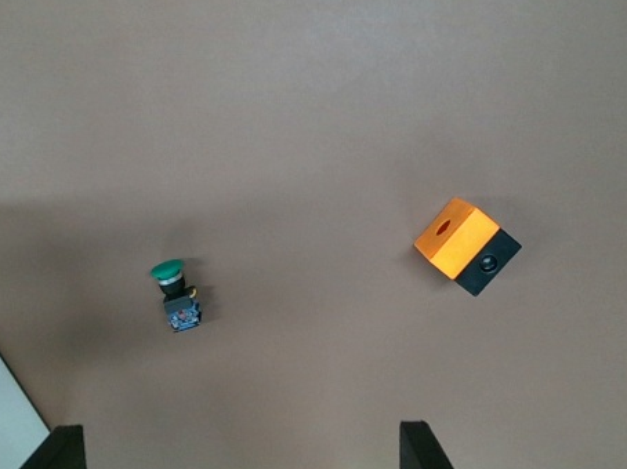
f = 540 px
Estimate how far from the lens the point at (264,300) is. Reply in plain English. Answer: The point at (264,300) lies at roughly 63.2 centimetres from the camera.
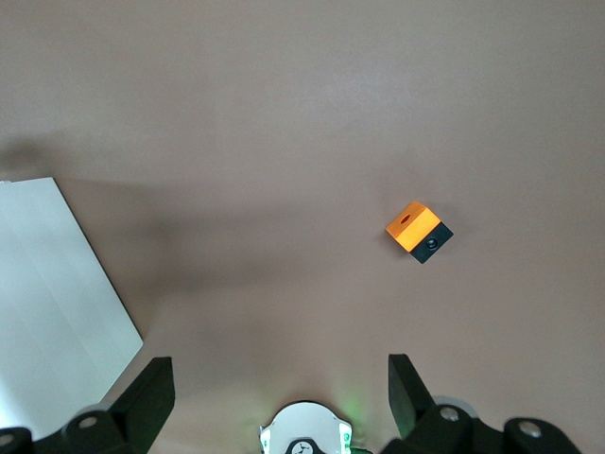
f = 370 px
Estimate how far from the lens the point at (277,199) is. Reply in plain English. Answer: The point at (277,199) lies at roughly 64.6 centimetres from the camera.
